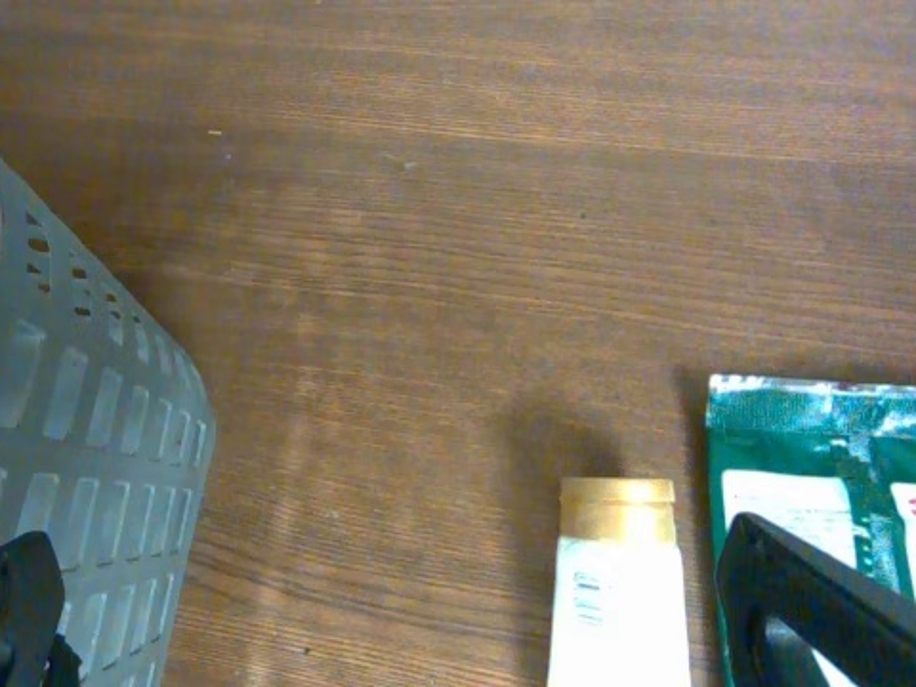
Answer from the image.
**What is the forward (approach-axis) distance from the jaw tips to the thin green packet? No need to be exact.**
Around 16 centimetres to go.

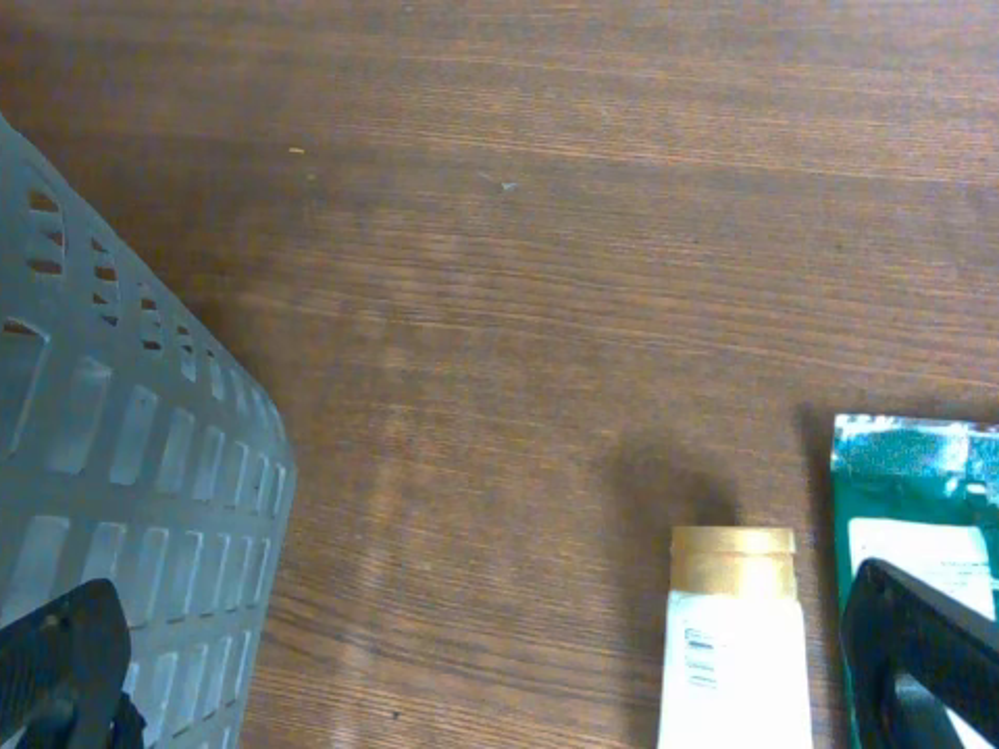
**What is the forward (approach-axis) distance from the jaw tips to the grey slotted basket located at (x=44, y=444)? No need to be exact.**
Around 5 centimetres to go.

